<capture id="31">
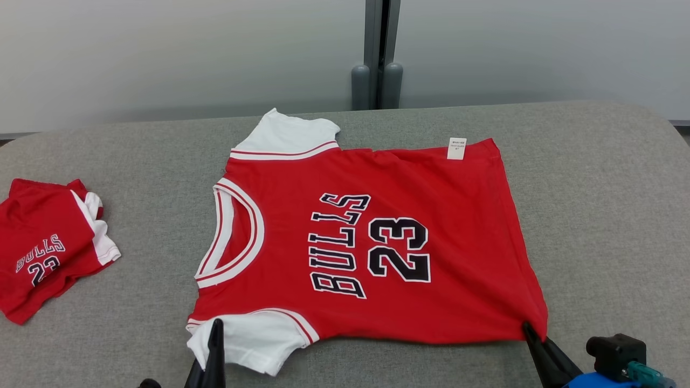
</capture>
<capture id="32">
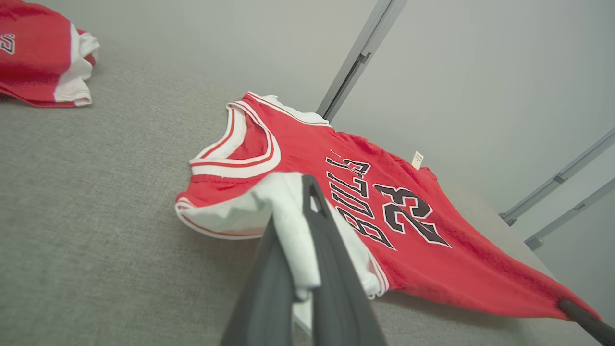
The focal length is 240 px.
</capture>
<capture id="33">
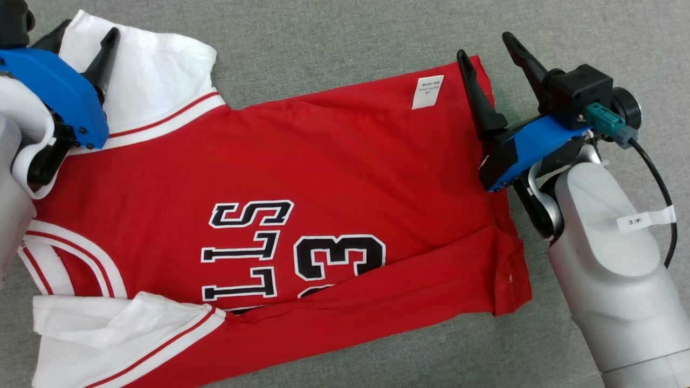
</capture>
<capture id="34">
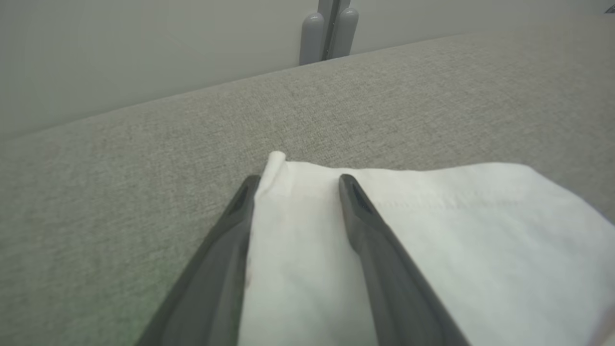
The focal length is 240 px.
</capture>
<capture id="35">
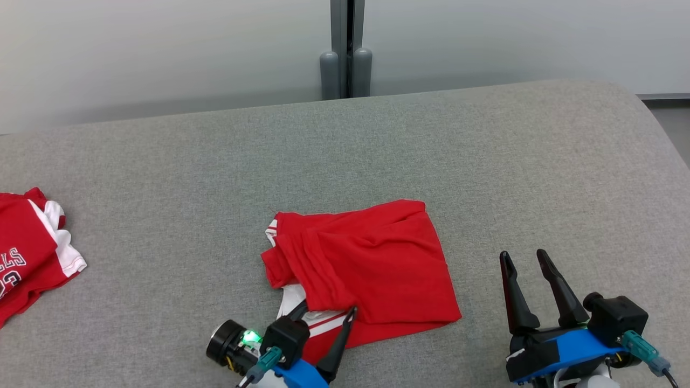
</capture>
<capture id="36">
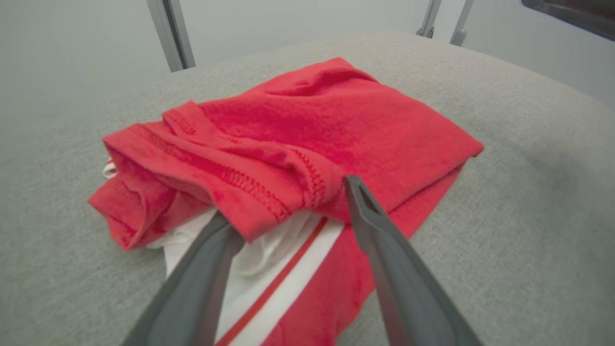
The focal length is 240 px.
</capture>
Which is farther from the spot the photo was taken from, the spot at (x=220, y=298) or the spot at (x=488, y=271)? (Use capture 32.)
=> The spot at (x=488, y=271).
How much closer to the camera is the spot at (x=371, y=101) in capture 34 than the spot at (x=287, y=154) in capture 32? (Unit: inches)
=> 5.7 inches.
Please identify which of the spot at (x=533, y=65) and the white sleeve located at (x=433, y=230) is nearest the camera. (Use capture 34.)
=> The white sleeve located at (x=433, y=230).
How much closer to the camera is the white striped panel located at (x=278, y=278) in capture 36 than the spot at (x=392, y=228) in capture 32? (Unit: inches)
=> 6.5 inches.
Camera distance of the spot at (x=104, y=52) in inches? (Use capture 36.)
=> 18.1 inches.
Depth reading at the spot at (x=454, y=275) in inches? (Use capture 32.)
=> 10.4 inches.
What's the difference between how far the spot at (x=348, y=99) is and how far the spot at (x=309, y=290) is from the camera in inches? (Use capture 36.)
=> 1.8 inches.
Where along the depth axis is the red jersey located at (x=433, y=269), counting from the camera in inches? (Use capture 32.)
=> 10.1 inches.
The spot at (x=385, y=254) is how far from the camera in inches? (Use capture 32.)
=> 9.0 inches.
